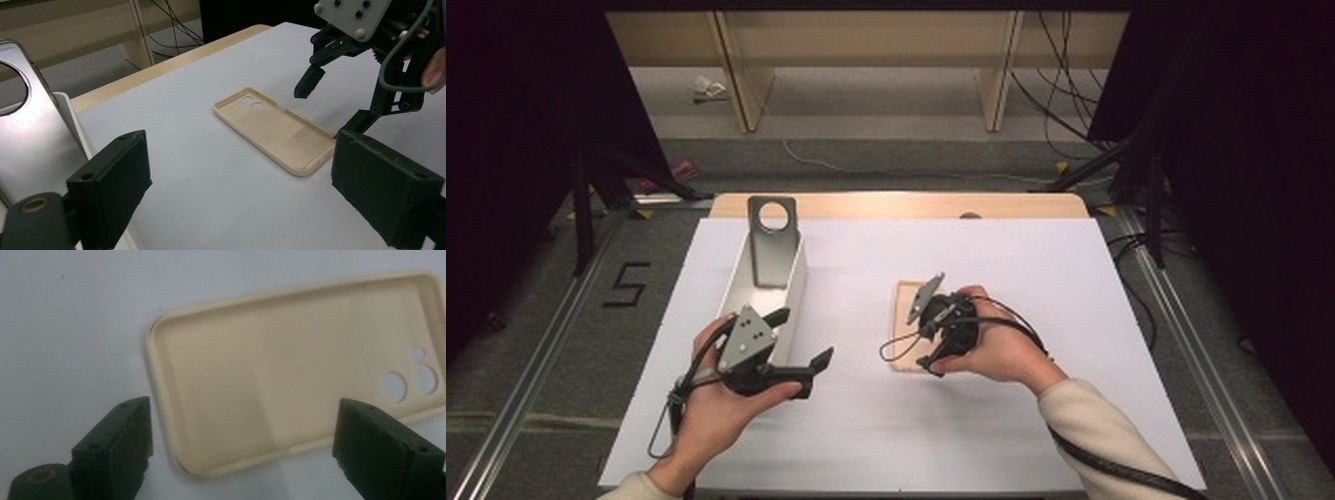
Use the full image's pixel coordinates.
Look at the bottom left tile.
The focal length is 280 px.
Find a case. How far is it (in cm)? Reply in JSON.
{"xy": [305, 381], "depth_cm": 15.1}
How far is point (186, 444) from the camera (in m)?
0.139
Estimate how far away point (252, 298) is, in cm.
14.9
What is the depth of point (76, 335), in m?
0.135
